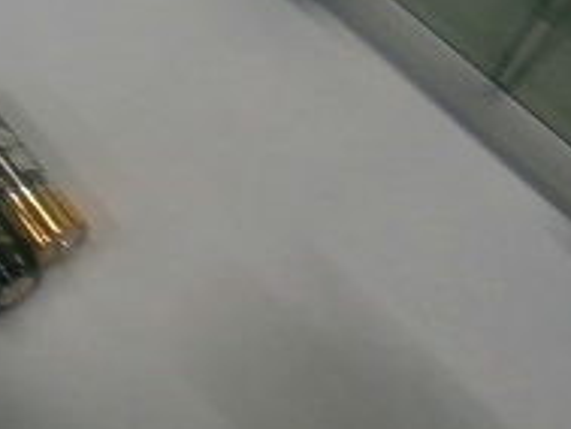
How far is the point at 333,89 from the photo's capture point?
16.5cm

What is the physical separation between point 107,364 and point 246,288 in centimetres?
3.5

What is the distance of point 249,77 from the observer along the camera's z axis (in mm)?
164

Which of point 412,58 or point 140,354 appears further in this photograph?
point 412,58

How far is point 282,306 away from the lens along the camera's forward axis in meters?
0.147

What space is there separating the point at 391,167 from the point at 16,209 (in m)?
0.086

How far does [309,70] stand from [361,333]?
0.215 feet

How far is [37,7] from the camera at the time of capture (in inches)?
6.62

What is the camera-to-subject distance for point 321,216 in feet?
0.505

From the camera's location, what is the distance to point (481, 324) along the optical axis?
0.486ft

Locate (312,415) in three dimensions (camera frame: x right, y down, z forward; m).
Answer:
(0.005, 0.043, 0.140)

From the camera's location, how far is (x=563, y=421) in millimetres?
142

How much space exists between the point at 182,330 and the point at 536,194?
0.086 metres

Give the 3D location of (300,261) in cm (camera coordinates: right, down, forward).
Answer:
(0.3, 1.1, 15.0)

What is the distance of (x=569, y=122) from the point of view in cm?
15.4

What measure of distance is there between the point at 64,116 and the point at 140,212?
32 mm

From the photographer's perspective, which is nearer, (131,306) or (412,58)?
(131,306)

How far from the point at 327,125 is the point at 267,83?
1.9 centimetres

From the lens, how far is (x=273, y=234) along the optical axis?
15.2 cm

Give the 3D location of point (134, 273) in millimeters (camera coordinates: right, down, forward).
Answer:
(-35, 13, 147)
